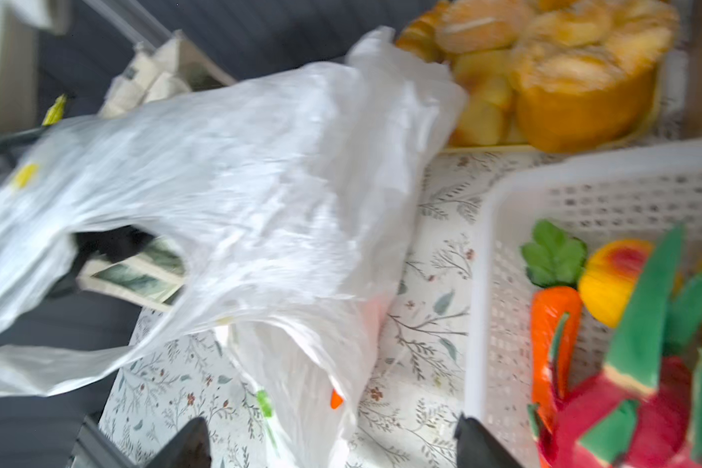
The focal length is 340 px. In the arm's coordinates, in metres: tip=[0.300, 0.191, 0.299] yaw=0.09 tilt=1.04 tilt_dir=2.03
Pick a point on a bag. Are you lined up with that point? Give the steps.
Bag: at (269, 171)
Going straight down, the gripper lands at: (493, 426)
Offset right in the image ≈ -0.037 m
Offset up in the image ≈ 0.105 m
Image right, in the arm's axes = (cos(yaw), sin(yaw)) = (cos(0.09), sin(0.09)) = (0.996, 0.090)
Image up, in the arm's axes = (-sin(yaw), cos(yaw)) = (-0.090, 0.996)
Move = offset right × image right + offset up × image up = -0.037 × (0.996, 0.090) + 0.105 × (-0.090, 0.996) = (-0.046, 0.101) m
Goal = tip + move = (0.300, 0.191) + (-0.046, 0.101) = (0.254, 0.292) m
Distance to move = √((-0.046)² + 0.101²) = 0.111 m
Lined up (within 0.02 m)? 0.111 ≥ 0.02, so no
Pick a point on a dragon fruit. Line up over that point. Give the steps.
Dragon fruit: at (647, 457)
Going straight down, the gripper lands at: (493, 426)
Offset right in the image ≈ 0.091 m
Offset up in the image ≈ -0.014 m
Image right, in the arm's axes = (cos(yaw), sin(yaw)) = (cos(0.09), sin(0.09)) = (0.996, 0.090)
Image up, in the arm's axes = (-sin(yaw), cos(yaw)) = (-0.090, 0.996)
Move = offset right × image right + offset up × image up = 0.091 × (0.996, 0.090) + (-0.014) × (-0.090, 0.996) = (0.092, -0.006) m
Goal = tip + move = (0.300, 0.191) + (0.092, -0.006) = (0.392, 0.185) m
Distance to move = √(0.092² + (-0.006)²) = 0.092 m
Lined up already (within 0.02 m)? 0.092 ≥ 0.02, so no
